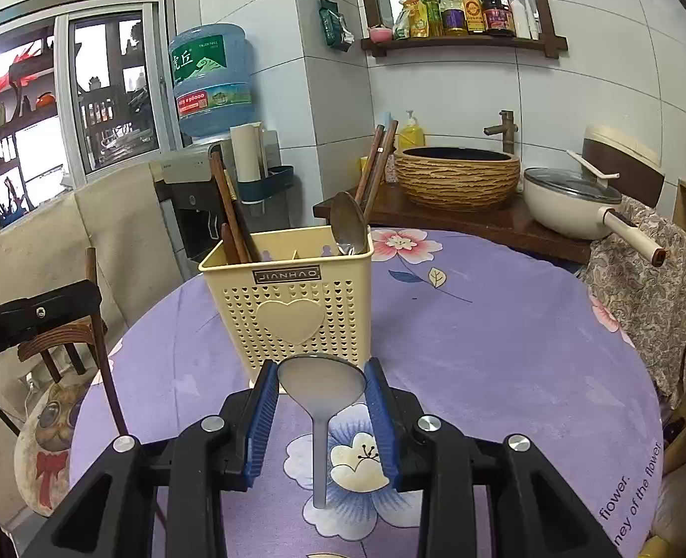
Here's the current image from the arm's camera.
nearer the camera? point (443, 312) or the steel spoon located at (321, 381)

the steel spoon located at (321, 381)

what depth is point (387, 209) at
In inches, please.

32.5 inches

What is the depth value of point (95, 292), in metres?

0.124 metres

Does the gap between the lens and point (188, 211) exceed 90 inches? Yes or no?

no

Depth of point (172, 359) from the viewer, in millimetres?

357 millimetres

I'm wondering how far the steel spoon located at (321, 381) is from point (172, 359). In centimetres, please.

32.9 centimetres

